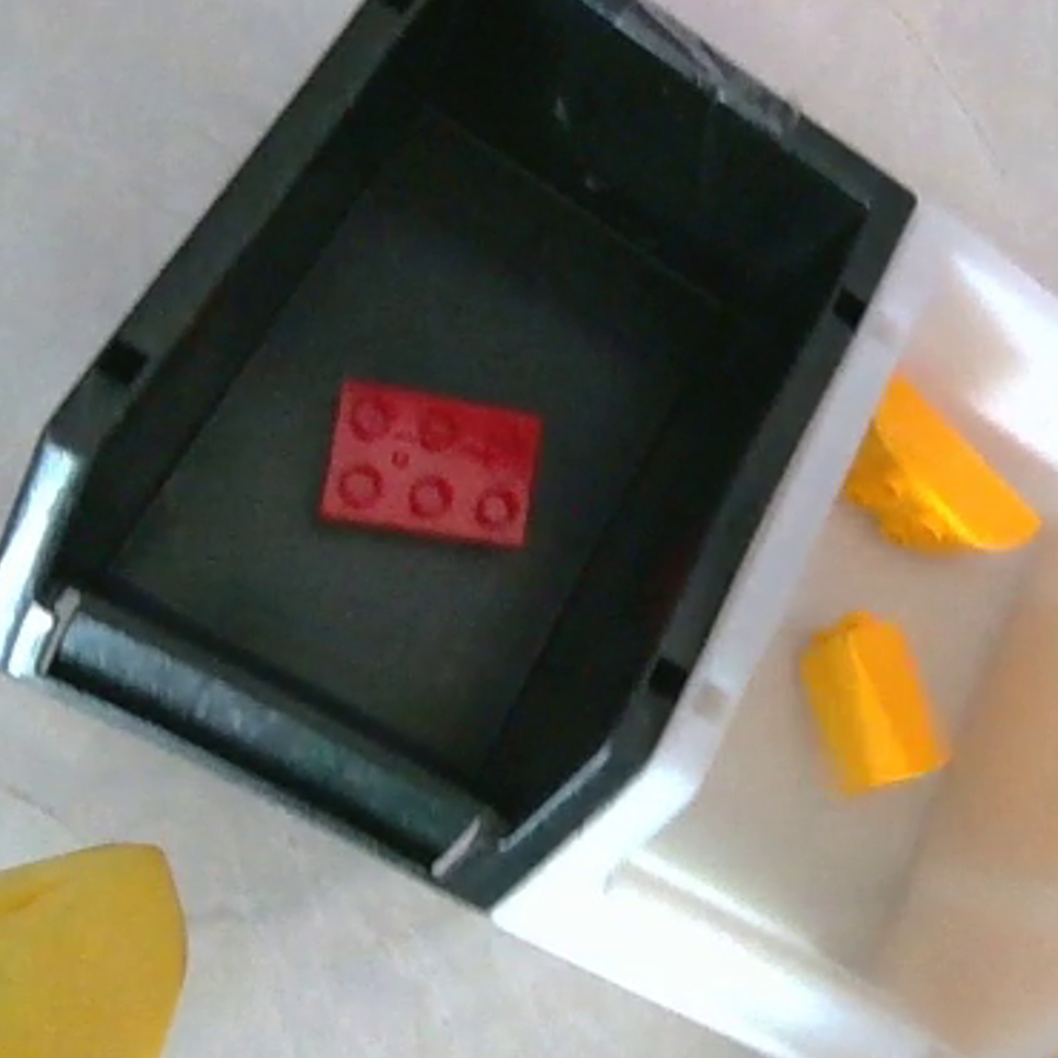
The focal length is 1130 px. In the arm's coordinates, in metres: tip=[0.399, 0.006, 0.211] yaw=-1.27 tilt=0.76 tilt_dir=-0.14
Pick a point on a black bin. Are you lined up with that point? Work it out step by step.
Black bin: at (204, 333)
Spot straight below the gripper: (377, 799)
Error right in the picture: about -0.039 m
Error up in the picture: about 0.086 m
Picture right, in the arm's axes = (cos(yaw), sin(yaw)) = (cos(-1.27), sin(-1.27)) = (0.296, -0.955)
Picture up, in the arm's axes = (-sin(yaw), cos(yaw)) = (0.955, 0.296)
Move = error right * picture right + error up * picture up = -0.039 * (0.296, -0.955) + 0.086 * (0.955, 0.296) = (0.071, 0.063) m
New position = tip + move = (0.399, 0.006) + (0.071, 0.063) = (0.470, 0.069) m
Length of the move = sqrt(0.071^2 + 0.063^2) = 0.095 m
Lined up (within 0.02 m)? 0.095 >= 0.02, so no
